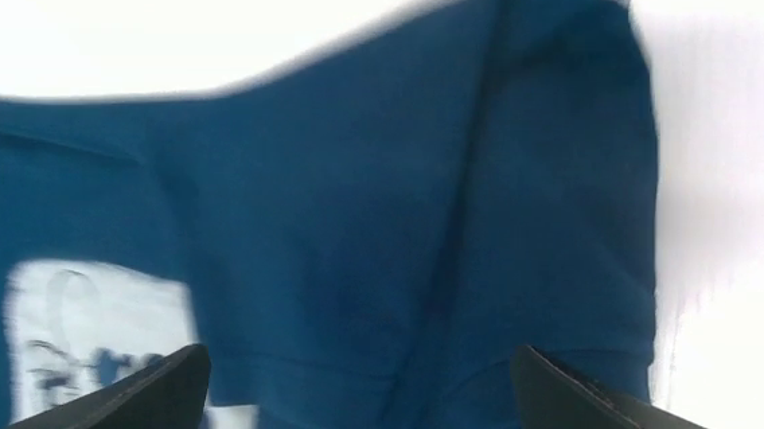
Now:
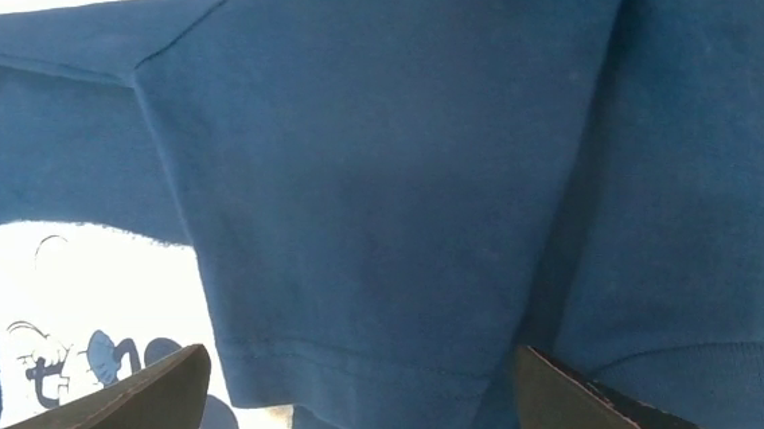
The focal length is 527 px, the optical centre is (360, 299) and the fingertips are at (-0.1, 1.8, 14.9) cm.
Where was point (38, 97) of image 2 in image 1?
[65, 165]
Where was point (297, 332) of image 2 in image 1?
[259, 348]
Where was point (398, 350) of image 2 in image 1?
[330, 359]
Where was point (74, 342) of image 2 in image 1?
[82, 358]
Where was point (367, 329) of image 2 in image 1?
[308, 344]
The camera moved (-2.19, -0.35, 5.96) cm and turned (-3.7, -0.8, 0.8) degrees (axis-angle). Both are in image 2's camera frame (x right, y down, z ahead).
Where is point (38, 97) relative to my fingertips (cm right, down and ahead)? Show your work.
In image 1: (65, 165)
Lens distortion: small
Without the rotation = (65, 165) rotated by (3.7, 0.8, -0.8) degrees = (67, 133)
Disparity in y = 133 − 97 = 36 px
Pixels from centre = 133 − 299 = -166 px
Depth = (focal length × move down − pixels from centre × move ahead) ÷ disparity = (527 × (-0.35) − (-166) × 5.96) ÷ 36 = (-184.45 − (-989.36)) ÷ 36 = 804.91 ÷ 36 = 22.4 cm
Right of the camera ≈ -13.9 cm
Down from the camera ≈ -8.7 cm
Offset = (right, down, depth) − fingertips = (-13.9, -8.7, 22.4) − (-0.1, 1.8, 14.9) = (-13.8, -10.5, 7.5) cm
Between the fingers? no
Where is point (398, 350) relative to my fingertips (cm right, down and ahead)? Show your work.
In image 1: (330, 359)
Lens distortion: small
Without the rotation = (330, 359) rotated by (3.7, 0.8, -0.8) degrees = (338, 325)
Disparity in x = 338 − 398 = -60 px
Pixels from centre = 338 − 360 = -22 px
Depth = (focal length × move right − pixels from centre × move ahead) ÷ disparity = (527 × (-2.19) − (-22) × 5.96) ÷ (-60) = (-1154.13 − (-131.12)) ÷ (-60) = -1023.01 ÷ (-60) = 17.1 cm
Right of the camera = (x − centre x) × depth ÷ focal length = (398 − 360) × 17.1 ÷ 527 = 1.2 cm
Down from the camera = (y − centre y) × depth ÷ focal length = (350 − 299) × 17.1 ÷ 527 = 1.7 cm
Offset = (right, down, depth) − fingertips = (1.2, 1.7, 17.1) − (-0.1, 1.8, 14.9) = (1.3, -0.1, 2.2) cm
Between the fingers? maybe
